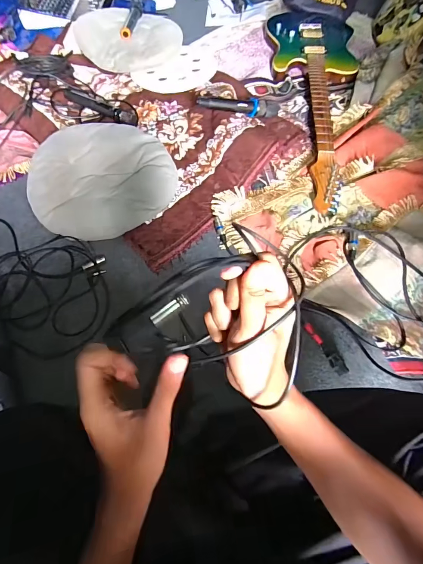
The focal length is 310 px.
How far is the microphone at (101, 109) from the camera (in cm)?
96.0
